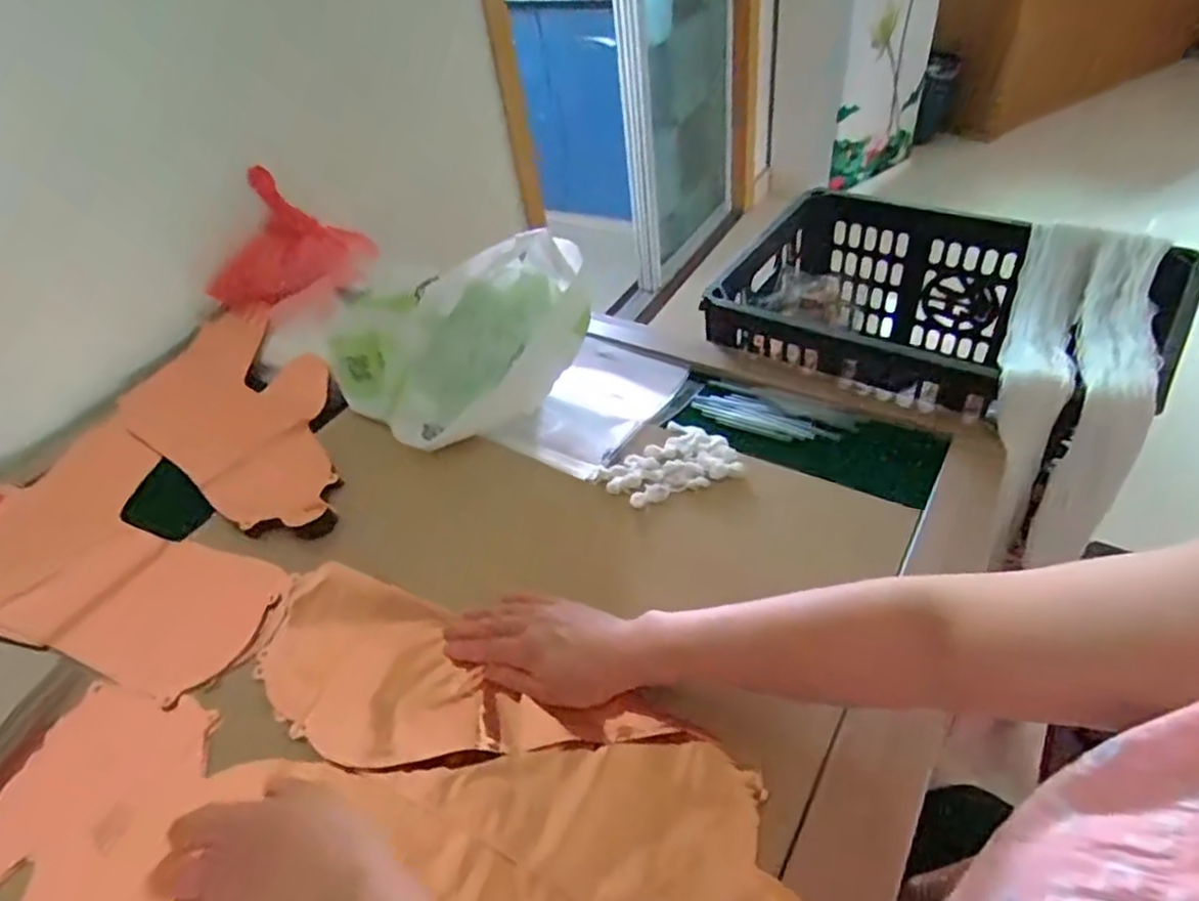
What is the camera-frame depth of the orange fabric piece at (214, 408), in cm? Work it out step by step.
Edge pixels: (163, 366), (326, 512)
Real span across the line of sight ≈ 24.6 cm
Apparent span = √((326 − 163)² + (512 − 366)²) = 219 px
Focal length ≈ 700 px
Depth = focal length × real span / apparent span = 700 × 24.6 / 219 = 78.6 cm
